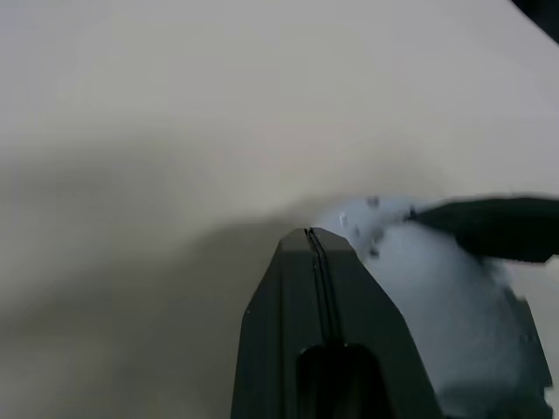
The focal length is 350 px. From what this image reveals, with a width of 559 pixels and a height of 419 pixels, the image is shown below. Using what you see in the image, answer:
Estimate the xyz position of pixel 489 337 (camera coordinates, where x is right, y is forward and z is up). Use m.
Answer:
(0.064, 0.104, -0.039)

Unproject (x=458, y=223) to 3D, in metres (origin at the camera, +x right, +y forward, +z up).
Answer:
(0.065, 0.124, -0.005)

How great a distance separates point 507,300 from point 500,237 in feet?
0.07

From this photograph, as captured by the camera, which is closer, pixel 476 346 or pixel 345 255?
pixel 345 255

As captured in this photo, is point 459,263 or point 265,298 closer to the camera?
point 265,298

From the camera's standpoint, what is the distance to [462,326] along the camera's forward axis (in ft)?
0.34

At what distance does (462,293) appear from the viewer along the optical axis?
11.0 centimetres

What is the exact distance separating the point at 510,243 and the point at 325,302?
95 mm

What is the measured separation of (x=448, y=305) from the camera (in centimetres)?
10.6

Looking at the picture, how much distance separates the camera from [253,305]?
2.61 inches

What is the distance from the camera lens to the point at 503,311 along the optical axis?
0.11 m

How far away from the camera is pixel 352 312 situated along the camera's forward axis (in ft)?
0.20

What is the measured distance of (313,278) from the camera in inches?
2.66

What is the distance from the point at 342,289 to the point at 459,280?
69 millimetres

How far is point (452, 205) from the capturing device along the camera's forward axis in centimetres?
12.9

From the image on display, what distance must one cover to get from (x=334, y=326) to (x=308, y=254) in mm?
19

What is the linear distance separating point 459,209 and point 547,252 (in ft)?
0.11

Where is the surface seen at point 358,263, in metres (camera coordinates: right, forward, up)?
(0.017, 0.073, -0.011)

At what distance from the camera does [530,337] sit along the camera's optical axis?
0.11m

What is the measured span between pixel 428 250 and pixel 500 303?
0.094 ft

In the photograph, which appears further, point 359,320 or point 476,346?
point 476,346
